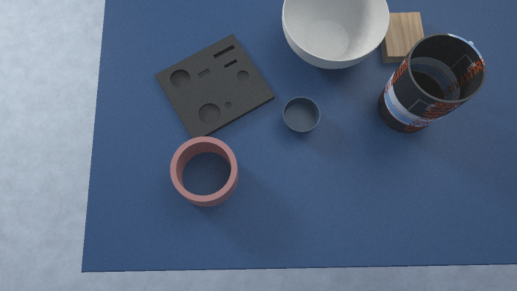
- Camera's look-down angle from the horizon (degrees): 72 deg
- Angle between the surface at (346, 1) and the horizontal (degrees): 51 deg
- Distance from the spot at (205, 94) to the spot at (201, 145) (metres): 0.094 metres
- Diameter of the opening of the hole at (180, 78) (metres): 0.032 metres
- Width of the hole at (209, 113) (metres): 0.035 metres
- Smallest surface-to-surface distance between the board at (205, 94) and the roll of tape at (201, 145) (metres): 0.009 metres
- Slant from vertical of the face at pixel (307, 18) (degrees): 56 deg
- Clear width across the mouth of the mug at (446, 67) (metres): 0.090 metres
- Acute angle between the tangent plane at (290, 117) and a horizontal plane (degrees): 0 deg
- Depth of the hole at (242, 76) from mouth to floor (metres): 0.004 metres
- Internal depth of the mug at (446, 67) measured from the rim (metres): 0.119 metres
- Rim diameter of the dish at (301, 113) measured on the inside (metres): 0.053 metres
